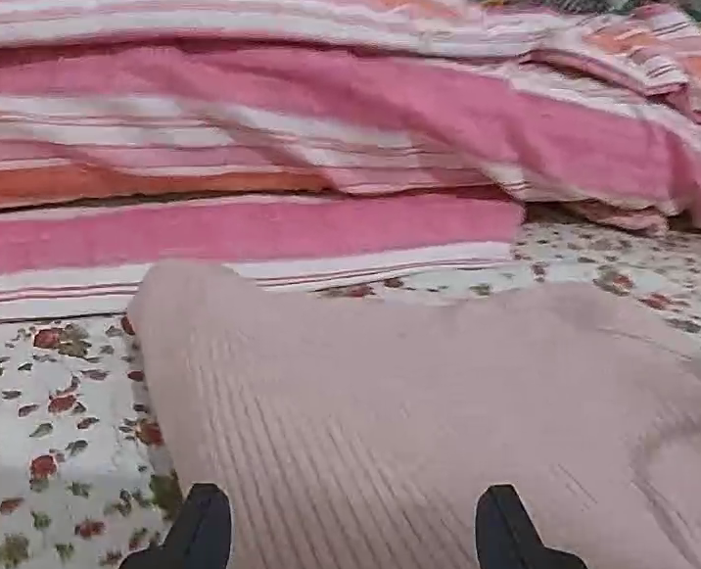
What's the distance from my viewpoint to point (311, 231) (millimeters)? Tell me briefly.
From the viewpoint of this photo, point (311, 231) is 403 mm away.
What's the distance from my viewpoint to point (604, 34) (millimeters)? Tell me briefly.
From the viewpoint of this photo, point (604, 34) is 520 mm away.
What's the distance from my viewpoint to point (144, 450) (millimeters)? Tell me briefly.
From the viewpoint of this photo, point (144, 450) is 235 mm away.
